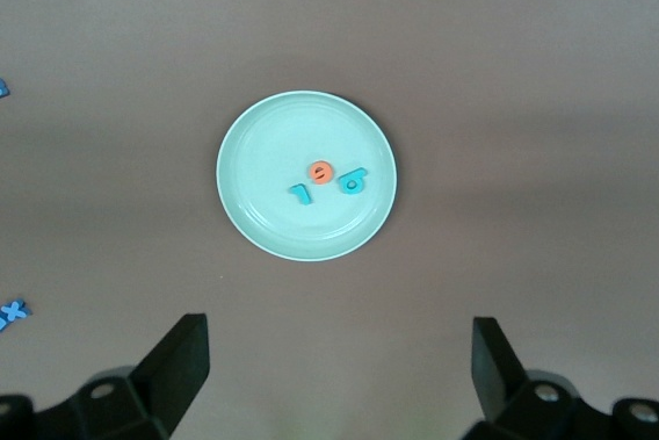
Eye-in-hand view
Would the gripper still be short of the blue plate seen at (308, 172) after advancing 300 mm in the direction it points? yes
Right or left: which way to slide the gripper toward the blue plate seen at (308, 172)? left
